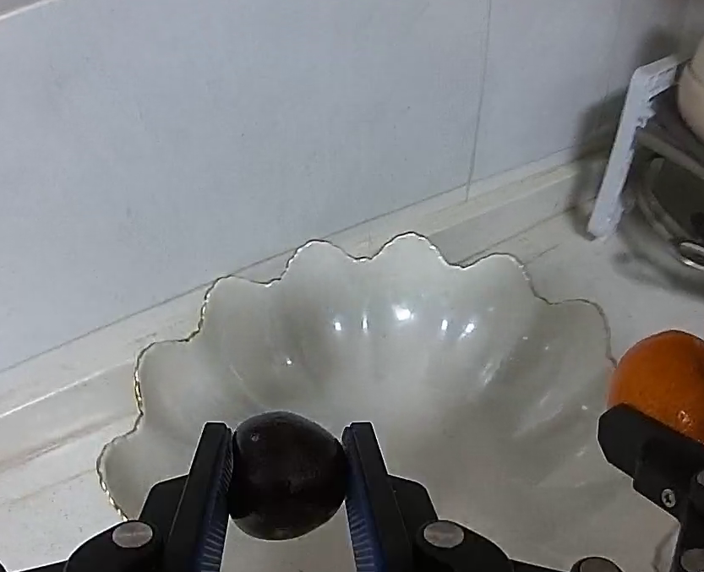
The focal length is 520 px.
**Question:** Can you tell me whether the dark plum @ (287, 477) or the scalloped white bowl @ (495, 296) is closer to the camera?
**Answer:** dark plum

**Question:** Give the depth of pixel (134, 70) relative to the camera. Answer in centimeters. Just the number.
**Answer:** 20.6

**Question:** What's the length of the vector from the dark plum @ (287, 477) to pixel (33, 562) in centimeters? Just the number.
**Answer:** 24.0

**Question:** Compare the depth of pixel (33, 562) and pixel (133, 422). Which is farther?
**Answer:** pixel (133, 422)

**Question:** Pixel (436, 62) — depth in centimeters? Just the number.
**Answer:** 30.5

